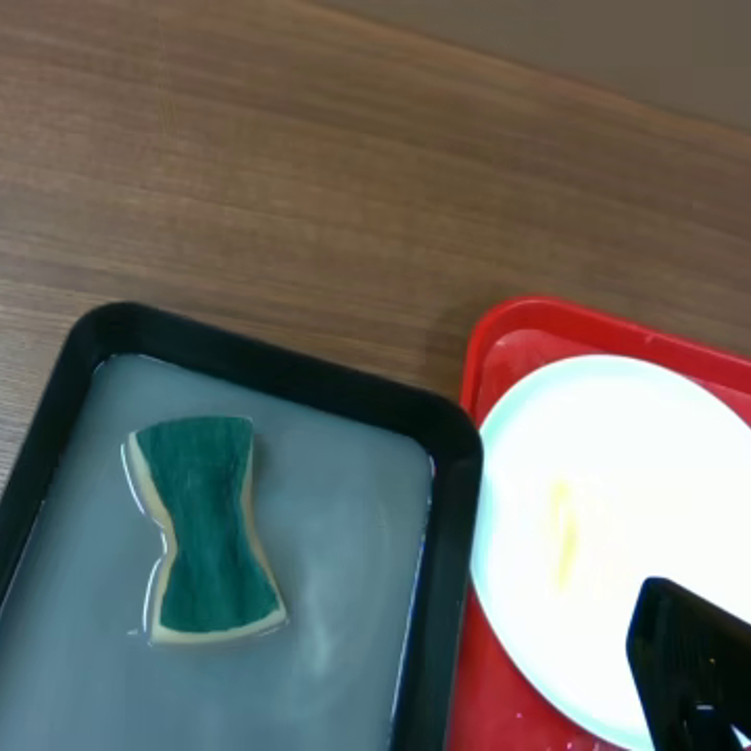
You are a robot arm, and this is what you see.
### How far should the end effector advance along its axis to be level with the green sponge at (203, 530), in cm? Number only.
14.8

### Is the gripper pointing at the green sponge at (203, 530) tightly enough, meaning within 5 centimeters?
No

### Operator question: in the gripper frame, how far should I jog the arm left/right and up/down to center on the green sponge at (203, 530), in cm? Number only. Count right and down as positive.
[-3.6, 10.5]

